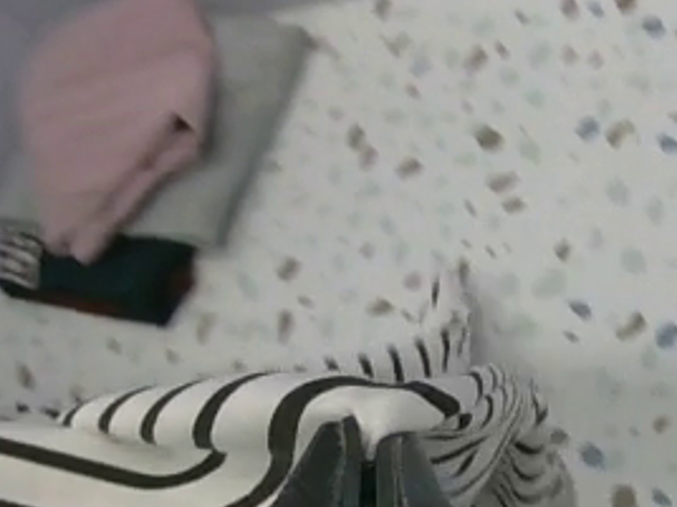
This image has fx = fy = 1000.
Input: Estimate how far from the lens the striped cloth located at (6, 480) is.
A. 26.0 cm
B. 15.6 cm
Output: A.
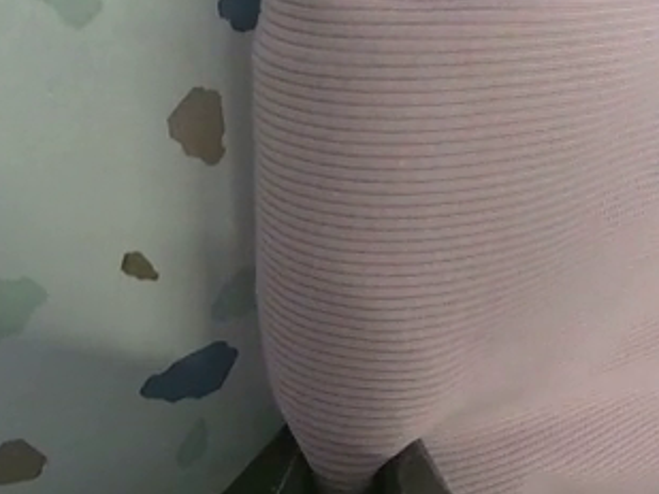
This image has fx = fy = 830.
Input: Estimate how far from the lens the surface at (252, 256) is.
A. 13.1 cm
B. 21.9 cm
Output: A.
